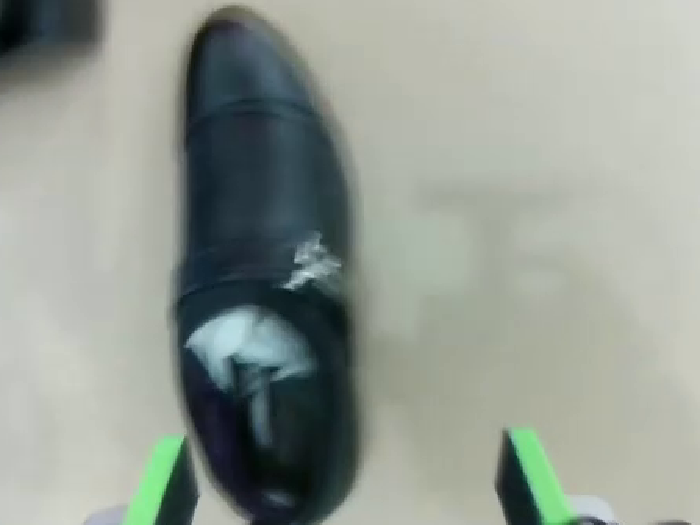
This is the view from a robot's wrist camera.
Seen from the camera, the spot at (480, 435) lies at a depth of 12 inches.
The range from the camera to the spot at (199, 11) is 13 inches.
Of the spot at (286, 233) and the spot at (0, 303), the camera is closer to the spot at (286, 233).
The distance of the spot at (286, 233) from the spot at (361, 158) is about 3 inches.
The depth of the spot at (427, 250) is 12 inches.
